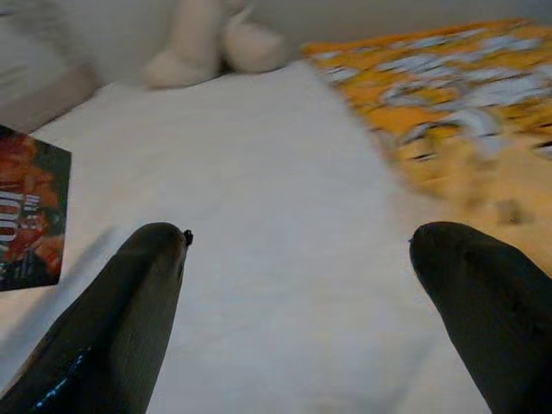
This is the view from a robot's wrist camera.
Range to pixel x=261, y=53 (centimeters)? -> 102.2 cm
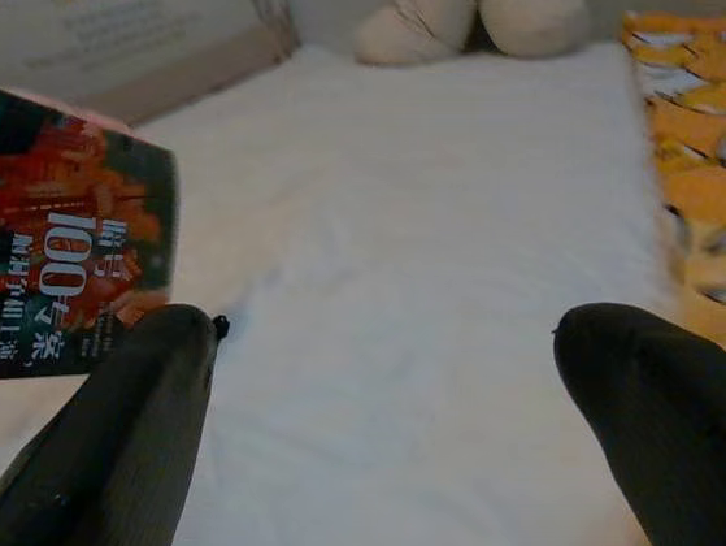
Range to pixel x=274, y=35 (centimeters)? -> 119.1 cm
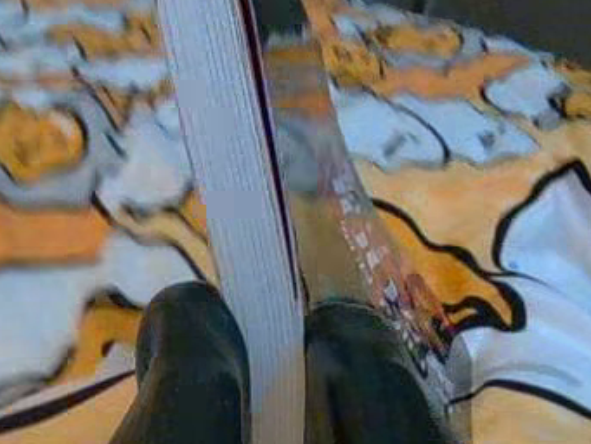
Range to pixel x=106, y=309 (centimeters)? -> 30.0 cm
